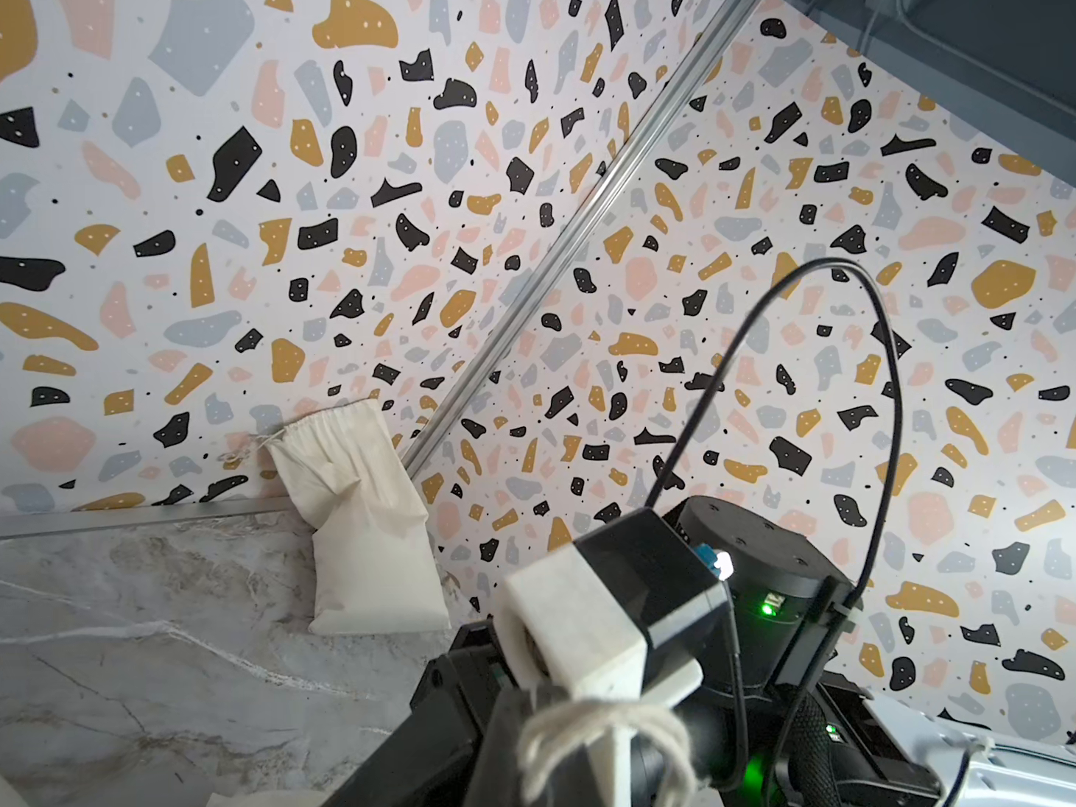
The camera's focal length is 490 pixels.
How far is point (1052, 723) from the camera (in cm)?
60.2
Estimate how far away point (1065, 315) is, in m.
0.62
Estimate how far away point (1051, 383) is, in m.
0.62
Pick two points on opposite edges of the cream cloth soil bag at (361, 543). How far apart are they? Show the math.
True size ≈ 27.3 cm
Opposite edges: (331, 408), (382, 633)
Size in the image = √((382 - 331)² + (633 - 408)²) = 231 px
